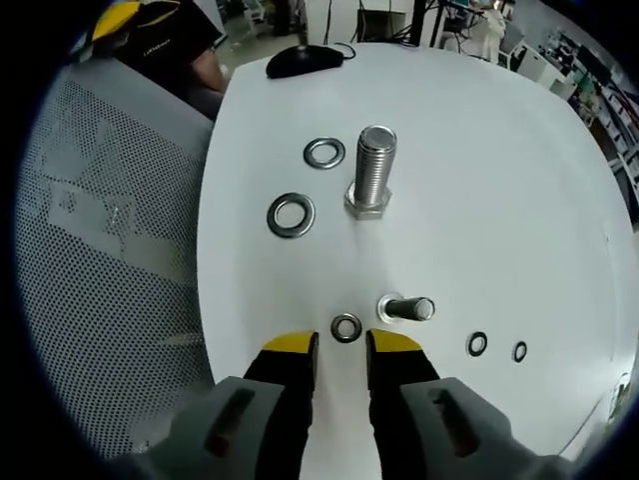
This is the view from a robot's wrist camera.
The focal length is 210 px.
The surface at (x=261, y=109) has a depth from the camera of 0.204 meters.
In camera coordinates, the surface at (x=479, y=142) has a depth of 0.173 meters.
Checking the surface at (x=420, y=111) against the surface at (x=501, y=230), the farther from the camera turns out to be the surface at (x=420, y=111).
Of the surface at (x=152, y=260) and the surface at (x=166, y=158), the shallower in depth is the surface at (x=152, y=260).
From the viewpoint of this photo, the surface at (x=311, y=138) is 0.180 meters away.
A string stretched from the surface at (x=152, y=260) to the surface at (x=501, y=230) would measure 0.305 meters.
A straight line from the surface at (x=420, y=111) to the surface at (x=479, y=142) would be 0.075 meters long.
